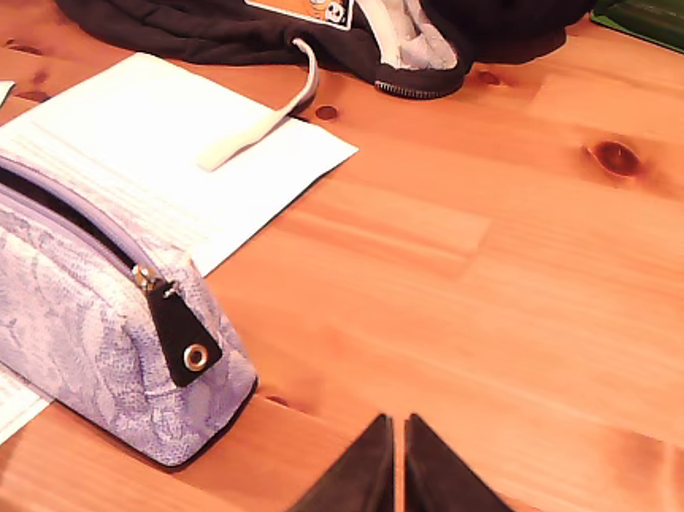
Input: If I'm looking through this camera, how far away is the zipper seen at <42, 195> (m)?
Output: 0.287 metres, roughly.
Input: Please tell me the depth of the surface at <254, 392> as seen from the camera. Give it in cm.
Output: I'd say 32.2 centimetres.
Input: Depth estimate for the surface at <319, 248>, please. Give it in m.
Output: Somewhere near 0.380 metres.
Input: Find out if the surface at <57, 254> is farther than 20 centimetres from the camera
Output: yes
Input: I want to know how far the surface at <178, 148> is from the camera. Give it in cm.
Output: Close to 45.6 centimetres.
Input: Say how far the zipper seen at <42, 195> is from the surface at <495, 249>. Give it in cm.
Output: They're about 20.9 centimetres apart.
